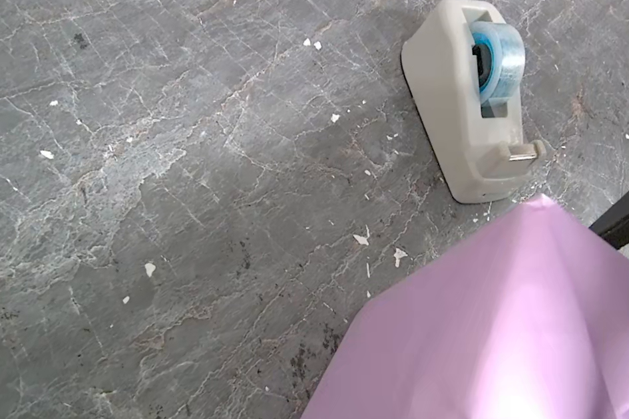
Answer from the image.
Find the tape dispenser. Give the pixel, then the depth in millimeters. It may not be in the frame, in which case answer 'not visible'.
Answer:
[468, 98], 273 millimeters
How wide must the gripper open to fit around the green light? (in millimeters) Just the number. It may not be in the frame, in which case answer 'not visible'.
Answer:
not visible
